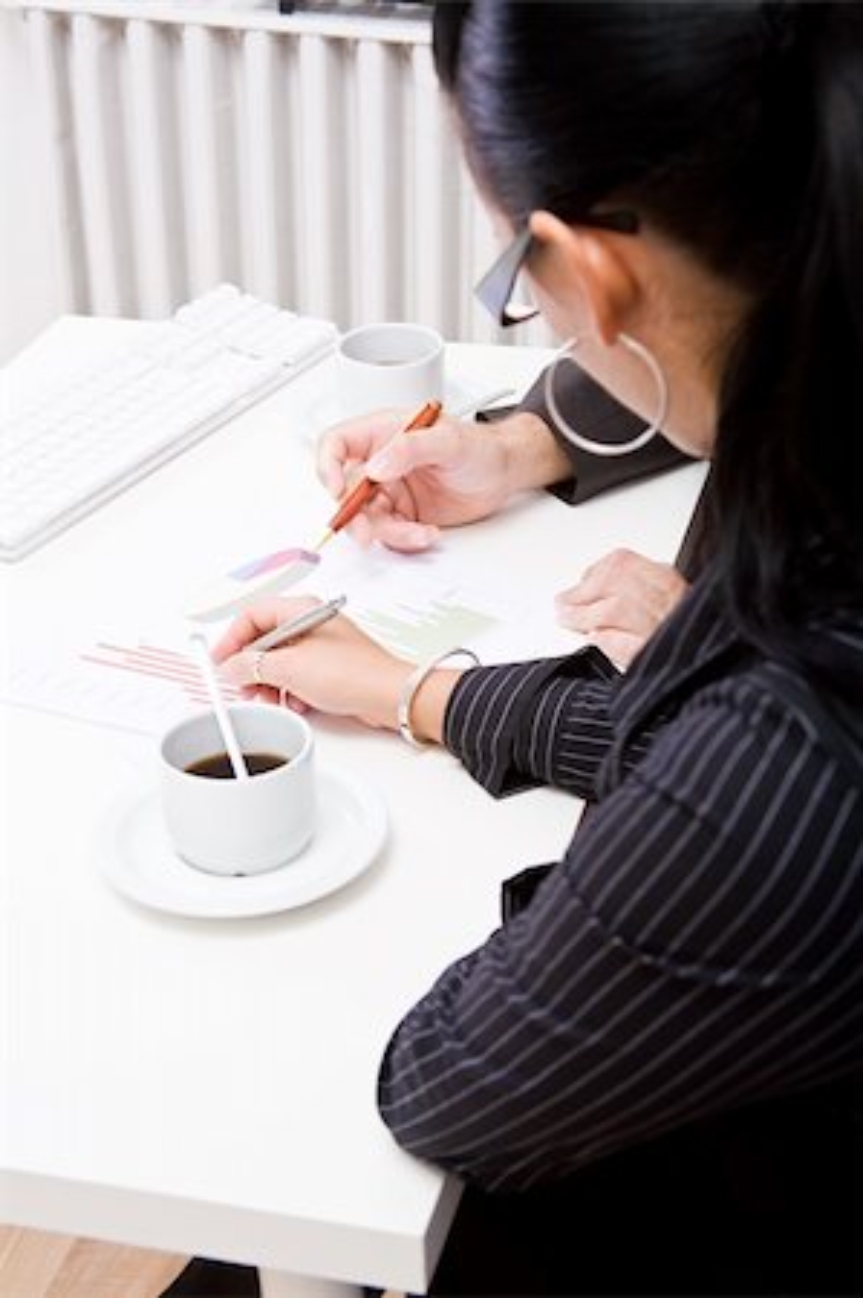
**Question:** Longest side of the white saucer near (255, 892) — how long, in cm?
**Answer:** close to 15 centimetres

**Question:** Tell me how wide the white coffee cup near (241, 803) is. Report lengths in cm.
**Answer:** That'd be about 8 centimetres.

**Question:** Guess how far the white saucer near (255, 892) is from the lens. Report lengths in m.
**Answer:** About 1.42 metres from the camera.

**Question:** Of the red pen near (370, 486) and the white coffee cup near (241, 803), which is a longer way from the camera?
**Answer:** My answer is the red pen.

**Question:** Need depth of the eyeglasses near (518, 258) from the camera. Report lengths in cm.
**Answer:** Around 129 centimetres.

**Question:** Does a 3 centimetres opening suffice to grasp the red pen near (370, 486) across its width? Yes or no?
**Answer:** yes

